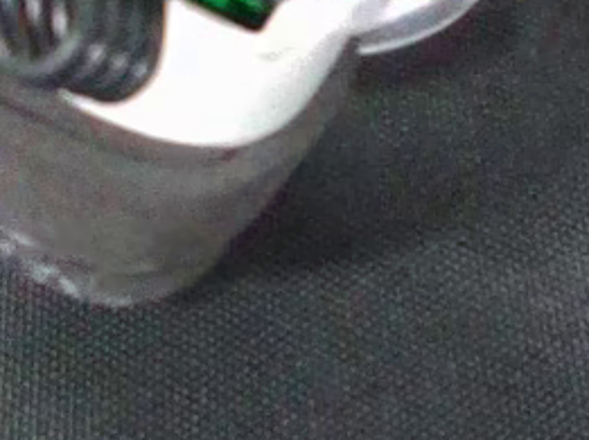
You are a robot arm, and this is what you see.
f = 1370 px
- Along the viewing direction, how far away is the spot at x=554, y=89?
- 13.0 centimeters.
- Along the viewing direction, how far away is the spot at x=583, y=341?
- 11.5 centimeters.
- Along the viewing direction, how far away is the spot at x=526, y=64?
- 13.2 centimeters.
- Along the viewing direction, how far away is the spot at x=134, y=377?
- 11.9 centimeters.
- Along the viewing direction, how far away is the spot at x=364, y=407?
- 11.5 centimeters.
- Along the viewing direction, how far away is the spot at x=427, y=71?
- 13.3 centimeters.
